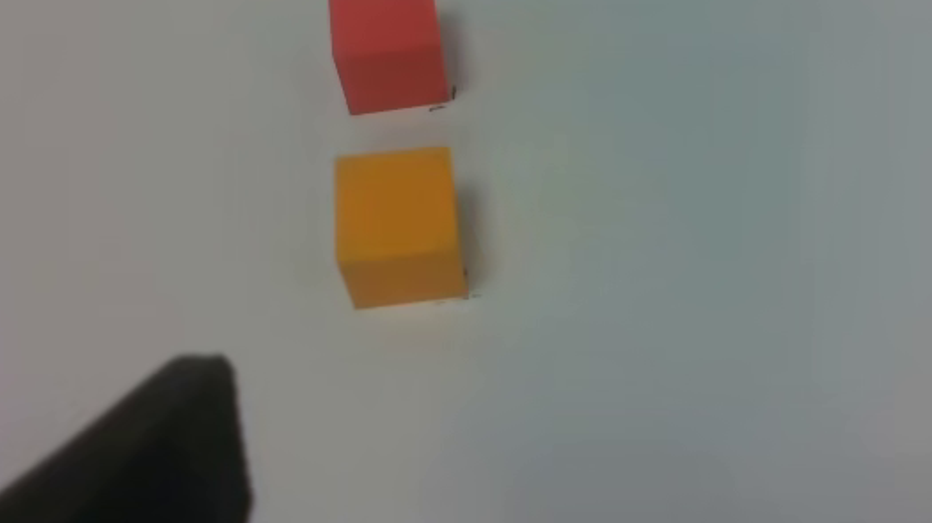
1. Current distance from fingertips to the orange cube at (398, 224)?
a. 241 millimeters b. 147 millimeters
a.
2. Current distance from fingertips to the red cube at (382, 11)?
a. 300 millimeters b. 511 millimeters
a.
